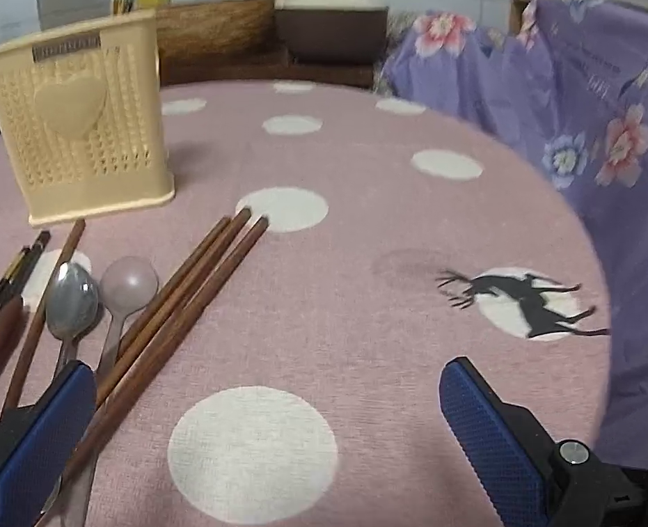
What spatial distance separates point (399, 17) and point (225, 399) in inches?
41.64

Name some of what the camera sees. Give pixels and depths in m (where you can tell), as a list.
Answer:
- sink counter (266,28)
- pale spoon (127,289): 0.221 m

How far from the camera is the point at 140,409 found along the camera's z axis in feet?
0.579

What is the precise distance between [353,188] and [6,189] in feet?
1.190

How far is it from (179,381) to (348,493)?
9.6 cm

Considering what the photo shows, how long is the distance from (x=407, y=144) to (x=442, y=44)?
1.491ft

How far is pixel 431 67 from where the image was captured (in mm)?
763

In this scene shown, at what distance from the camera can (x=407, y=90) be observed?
787 millimetres

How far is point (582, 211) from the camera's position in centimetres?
72.5

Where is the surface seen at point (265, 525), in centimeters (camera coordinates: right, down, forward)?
(-1.9, 9.9, 13.8)

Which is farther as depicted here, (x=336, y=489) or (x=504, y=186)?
(x=504, y=186)

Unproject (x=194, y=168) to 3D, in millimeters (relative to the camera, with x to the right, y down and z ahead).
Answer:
(-123, -92, 390)

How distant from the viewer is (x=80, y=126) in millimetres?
270

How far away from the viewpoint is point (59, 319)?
0.668 ft

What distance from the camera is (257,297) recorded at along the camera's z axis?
9.64 inches

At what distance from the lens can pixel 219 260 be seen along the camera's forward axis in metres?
0.271

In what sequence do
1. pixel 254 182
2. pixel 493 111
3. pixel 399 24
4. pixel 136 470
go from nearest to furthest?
pixel 136 470
pixel 254 182
pixel 493 111
pixel 399 24

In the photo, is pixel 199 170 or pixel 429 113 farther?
pixel 429 113
